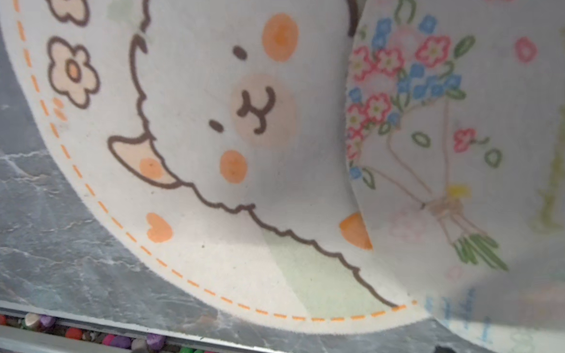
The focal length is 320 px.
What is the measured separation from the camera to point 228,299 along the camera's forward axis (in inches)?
5.35

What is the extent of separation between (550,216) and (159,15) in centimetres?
12.1

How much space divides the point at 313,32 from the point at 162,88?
0.050m

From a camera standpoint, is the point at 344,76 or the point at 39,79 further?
the point at 39,79

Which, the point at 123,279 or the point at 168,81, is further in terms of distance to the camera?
the point at 123,279

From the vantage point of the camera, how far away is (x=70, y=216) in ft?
0.471

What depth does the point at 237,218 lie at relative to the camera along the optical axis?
0.117 metres

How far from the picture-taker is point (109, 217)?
0.135m

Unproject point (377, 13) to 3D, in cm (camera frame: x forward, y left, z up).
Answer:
(8.0, -2.3, 3.7)

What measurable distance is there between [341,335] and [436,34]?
104 millimetres

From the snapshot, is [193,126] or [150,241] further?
[150,241]

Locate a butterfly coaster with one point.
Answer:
[550,129]

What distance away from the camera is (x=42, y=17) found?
0.106 metres

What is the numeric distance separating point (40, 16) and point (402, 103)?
0.115 meters

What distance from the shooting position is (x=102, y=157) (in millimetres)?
123

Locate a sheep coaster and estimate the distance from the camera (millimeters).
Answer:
(225, 79), 97 millimeters

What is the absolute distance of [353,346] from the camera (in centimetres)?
12.8

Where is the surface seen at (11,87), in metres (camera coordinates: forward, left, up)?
(0.122, 0.100, 0.030)

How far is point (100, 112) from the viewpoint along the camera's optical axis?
114mm
